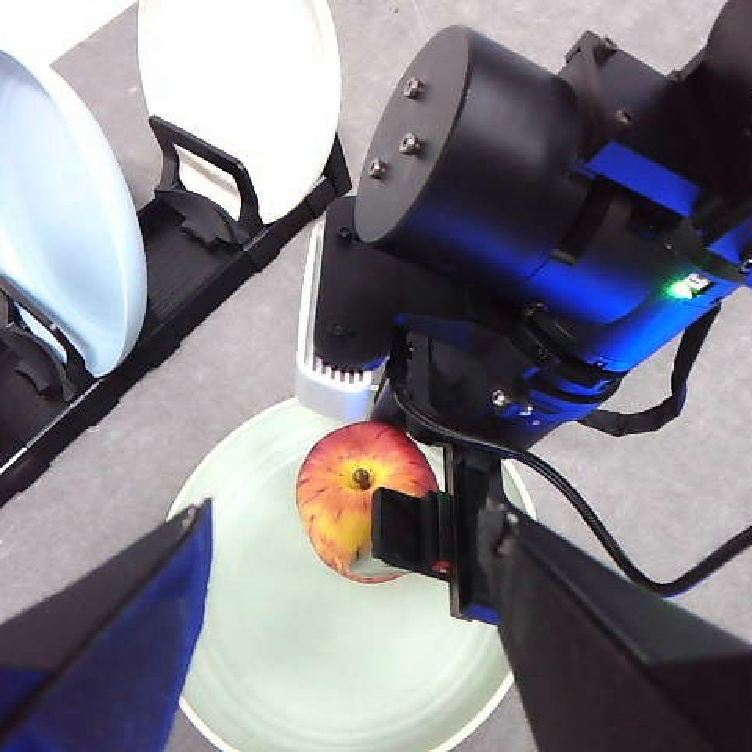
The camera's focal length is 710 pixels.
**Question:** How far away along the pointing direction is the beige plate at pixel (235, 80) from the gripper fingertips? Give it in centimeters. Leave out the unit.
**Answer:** 42.7

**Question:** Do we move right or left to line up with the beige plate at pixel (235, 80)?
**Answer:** left

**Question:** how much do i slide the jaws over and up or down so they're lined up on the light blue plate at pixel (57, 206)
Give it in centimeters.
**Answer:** left 18.5 / up 1.5

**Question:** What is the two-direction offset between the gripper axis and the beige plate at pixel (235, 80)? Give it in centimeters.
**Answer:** left 7.9 / up 9.1

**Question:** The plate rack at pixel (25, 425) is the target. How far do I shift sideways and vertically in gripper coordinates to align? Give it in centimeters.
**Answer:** left 21.1 / down 12.1

